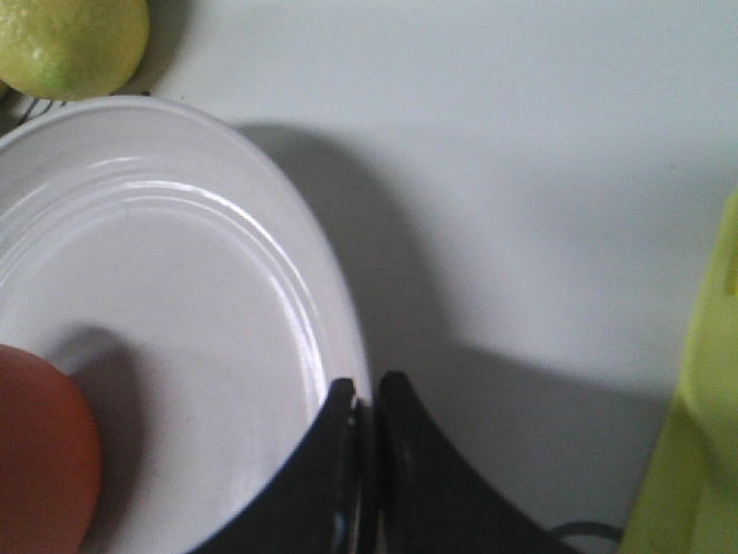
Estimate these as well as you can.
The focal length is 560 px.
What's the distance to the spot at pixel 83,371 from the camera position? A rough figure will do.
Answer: Around 17 cm
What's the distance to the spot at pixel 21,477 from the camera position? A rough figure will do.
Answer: Around 13 cm
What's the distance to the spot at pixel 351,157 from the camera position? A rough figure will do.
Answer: Around 17 cm
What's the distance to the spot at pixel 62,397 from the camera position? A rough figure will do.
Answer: Around 15 cm
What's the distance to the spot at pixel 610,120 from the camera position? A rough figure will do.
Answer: Around 14 cm
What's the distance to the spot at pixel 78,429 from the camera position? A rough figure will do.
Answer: Around 15 cm
